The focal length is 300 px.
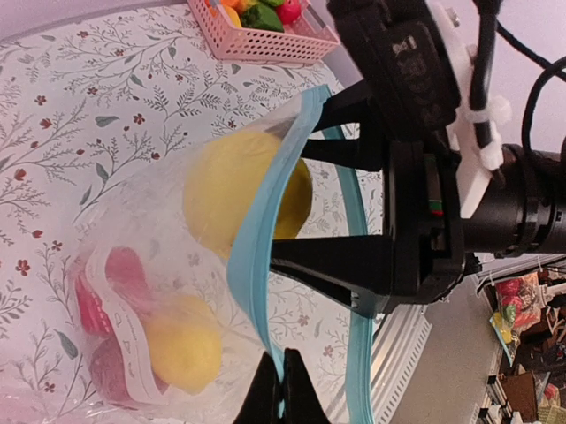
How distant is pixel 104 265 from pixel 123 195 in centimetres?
8.5

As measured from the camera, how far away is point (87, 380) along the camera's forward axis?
0.224 m

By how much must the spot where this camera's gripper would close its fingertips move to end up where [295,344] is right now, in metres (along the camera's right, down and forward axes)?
(0.020, 0.128, 0.276)

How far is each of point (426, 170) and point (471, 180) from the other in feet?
0.069

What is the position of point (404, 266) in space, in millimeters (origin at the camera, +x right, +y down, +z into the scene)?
(45, 21, 101)

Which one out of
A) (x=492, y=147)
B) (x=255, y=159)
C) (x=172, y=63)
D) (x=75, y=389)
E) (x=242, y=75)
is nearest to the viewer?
(x=492, y=147)

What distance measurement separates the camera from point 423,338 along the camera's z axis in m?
0.515

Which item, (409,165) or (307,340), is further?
(307,340)

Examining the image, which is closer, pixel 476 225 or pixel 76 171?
pixel 476 225

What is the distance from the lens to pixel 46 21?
1.036ft

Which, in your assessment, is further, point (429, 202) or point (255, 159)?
point (255, 159)

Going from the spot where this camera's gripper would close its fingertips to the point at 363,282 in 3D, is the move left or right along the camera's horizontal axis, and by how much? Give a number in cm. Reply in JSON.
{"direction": "right", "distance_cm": 3.0}

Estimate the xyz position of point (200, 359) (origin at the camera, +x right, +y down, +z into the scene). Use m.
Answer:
(-0.060, 0.115, 0.202)

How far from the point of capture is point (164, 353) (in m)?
0.198

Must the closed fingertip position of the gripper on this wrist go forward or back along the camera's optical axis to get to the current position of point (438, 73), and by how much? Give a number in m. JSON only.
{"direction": "back", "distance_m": 0.029}

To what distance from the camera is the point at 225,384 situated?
11.48 inches

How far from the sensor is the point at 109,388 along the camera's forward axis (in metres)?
0.228

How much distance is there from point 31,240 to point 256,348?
28.1 cm

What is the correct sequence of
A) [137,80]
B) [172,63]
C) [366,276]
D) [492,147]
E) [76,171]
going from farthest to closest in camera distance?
[172,63] → [137,80] → [76,171] → [366,276] → [492,147]

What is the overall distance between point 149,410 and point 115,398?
3.6cm

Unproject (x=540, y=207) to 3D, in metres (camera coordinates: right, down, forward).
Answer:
(0.121, 0.000, 0.103)

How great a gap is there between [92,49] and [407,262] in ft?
1.598

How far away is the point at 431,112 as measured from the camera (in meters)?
0.076

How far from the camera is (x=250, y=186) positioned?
139 mm

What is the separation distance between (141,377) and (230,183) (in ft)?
0.762

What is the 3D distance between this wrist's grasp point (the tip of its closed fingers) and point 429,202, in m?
0.081

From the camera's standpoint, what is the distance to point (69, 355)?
0.735 feet
